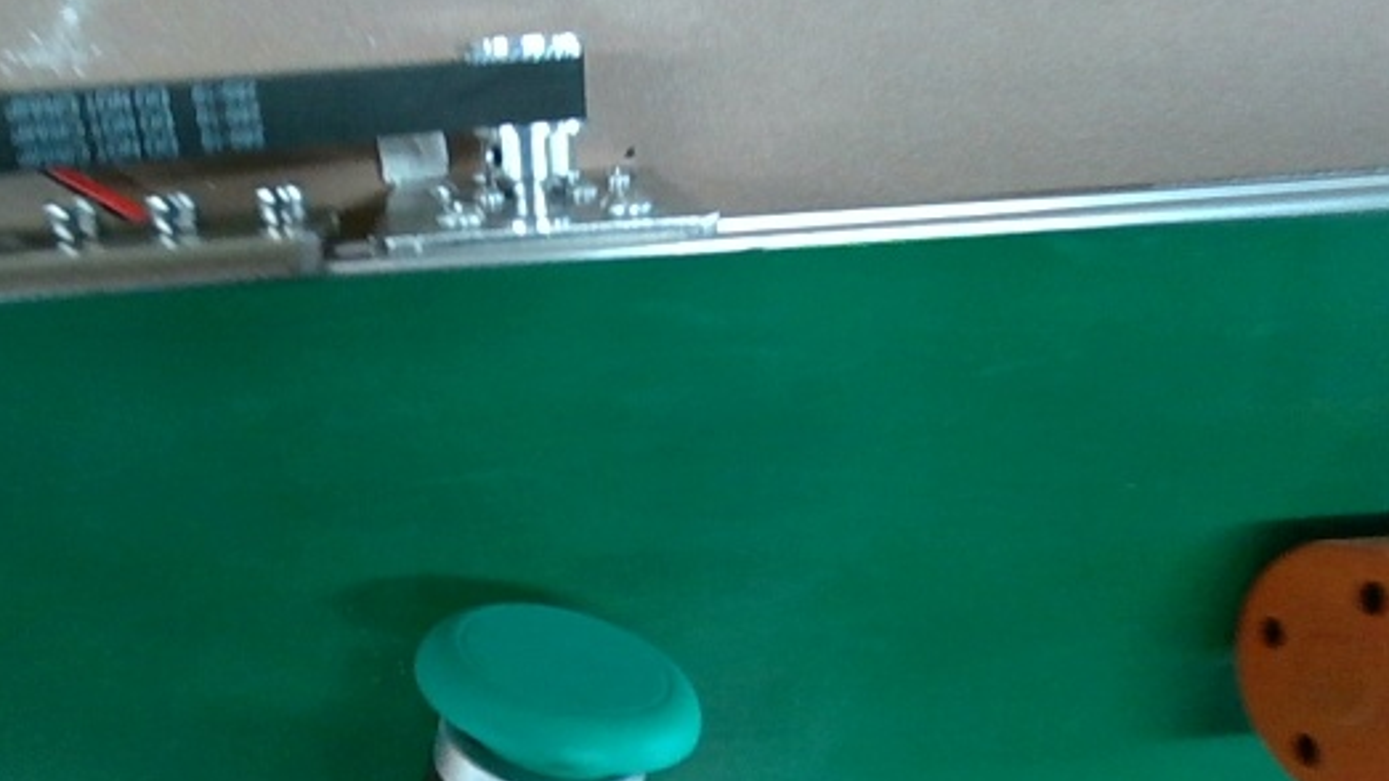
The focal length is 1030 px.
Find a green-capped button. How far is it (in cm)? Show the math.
Pixel: (559, 692)
Opposite edges: (419, 647), (696, 740)
Span in the image = √((696 − 419)² + (740 − 647)²) = 292 px
True span ≈ 4.1 cm
Distance = focal length × true span / span in the image = 1030 × 4.1 / 292 = 14.5 cm
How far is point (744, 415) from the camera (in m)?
0.15
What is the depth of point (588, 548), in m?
0.16
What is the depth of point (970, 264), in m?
0.14
